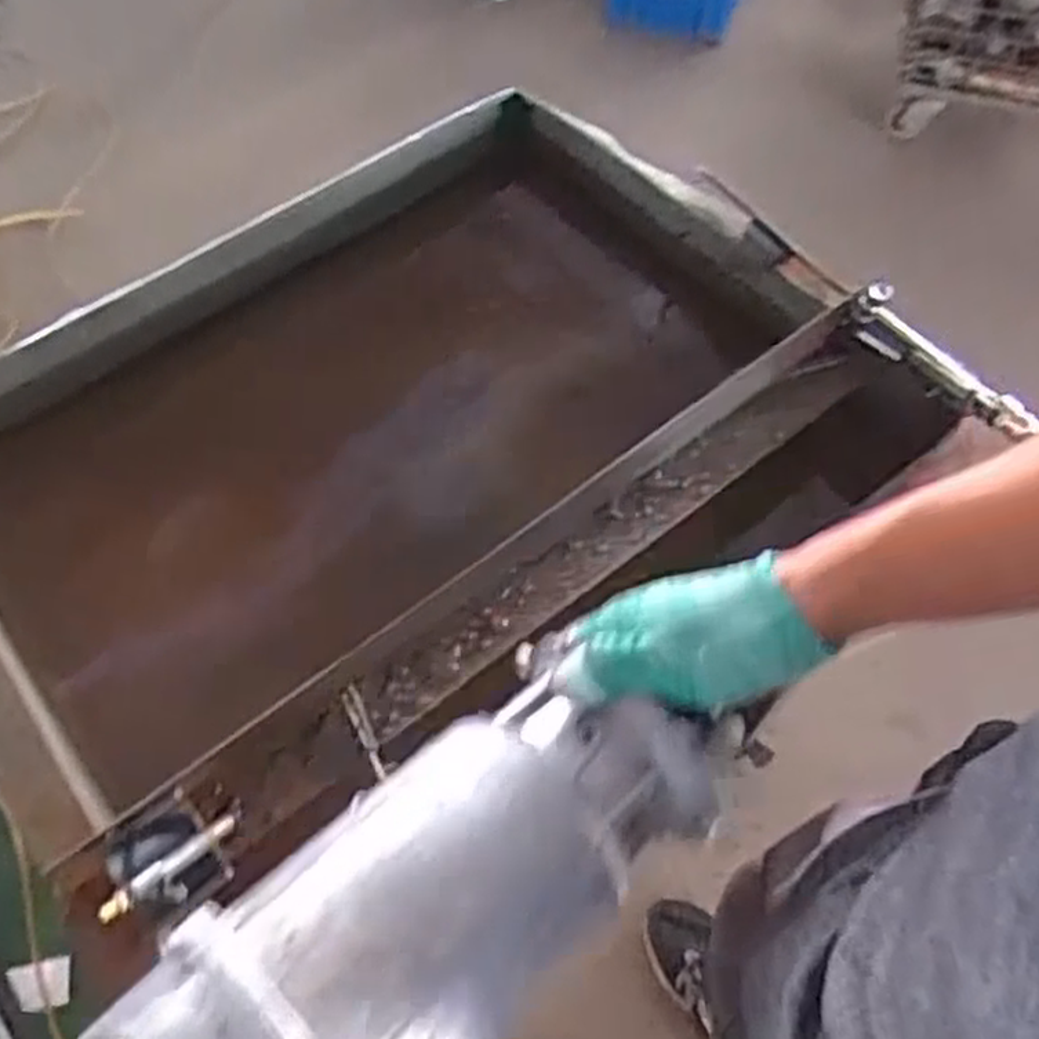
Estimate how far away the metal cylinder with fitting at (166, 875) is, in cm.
58.0
